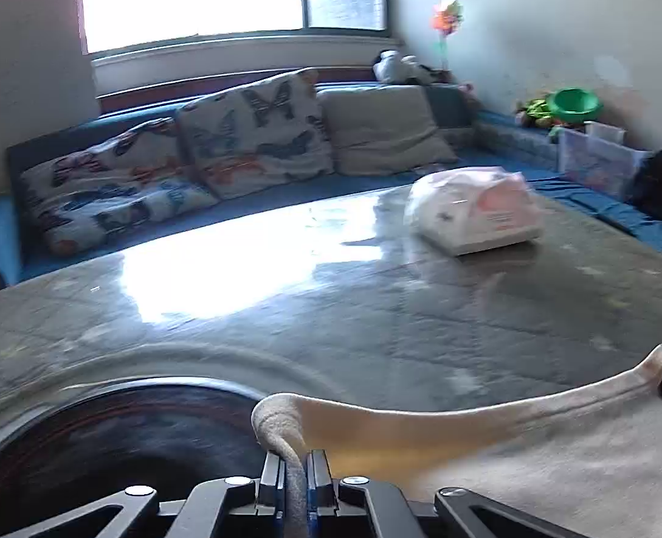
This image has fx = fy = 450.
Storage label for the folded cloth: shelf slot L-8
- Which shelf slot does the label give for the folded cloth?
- Slot L-8
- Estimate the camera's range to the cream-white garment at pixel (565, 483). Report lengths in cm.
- about 17.5 cm
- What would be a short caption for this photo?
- Gripper holding cloth at a table
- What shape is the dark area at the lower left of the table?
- It looks round, with its lower part cut off by the photo's edge.
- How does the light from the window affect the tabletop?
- It makes a bright, glaring reflection on the shiny surface.
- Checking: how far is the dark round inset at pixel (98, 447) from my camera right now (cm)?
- about 20.6 cm
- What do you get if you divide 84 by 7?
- Dividing 84 by 7 gives 12.
